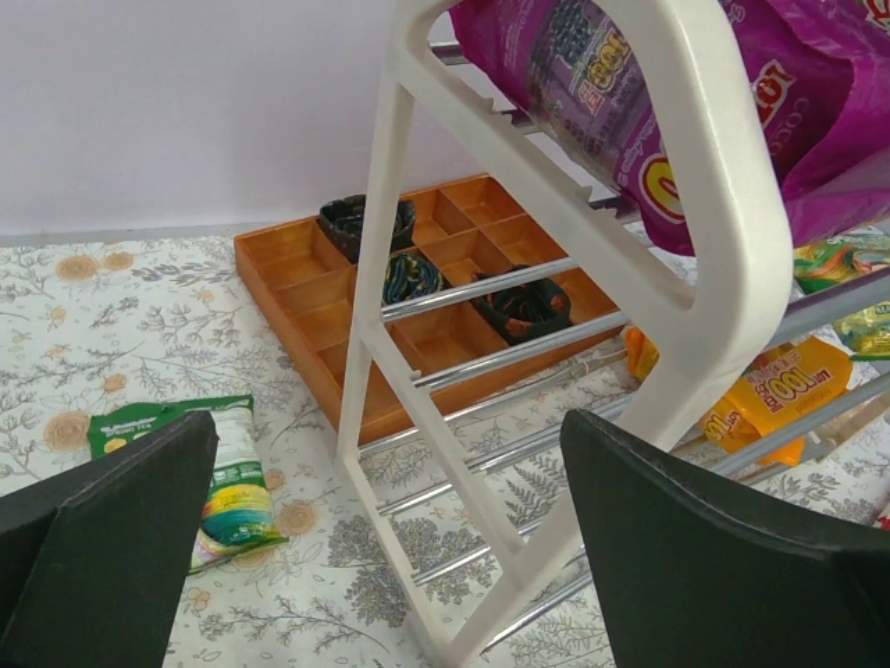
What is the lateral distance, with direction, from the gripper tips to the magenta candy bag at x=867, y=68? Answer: right 10.3 cm
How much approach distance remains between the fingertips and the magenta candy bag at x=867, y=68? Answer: ~4.6 cm
